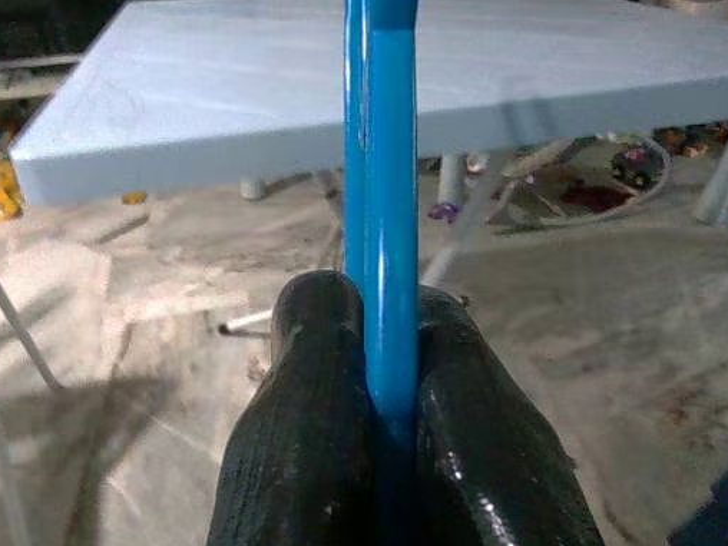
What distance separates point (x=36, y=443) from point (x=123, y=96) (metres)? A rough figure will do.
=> 0.81
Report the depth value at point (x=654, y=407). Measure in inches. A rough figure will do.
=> 43
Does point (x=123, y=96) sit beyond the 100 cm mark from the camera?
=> No
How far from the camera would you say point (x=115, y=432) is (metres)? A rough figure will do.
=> 1.05
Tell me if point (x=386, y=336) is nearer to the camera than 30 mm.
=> No
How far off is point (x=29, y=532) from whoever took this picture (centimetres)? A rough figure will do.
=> 89
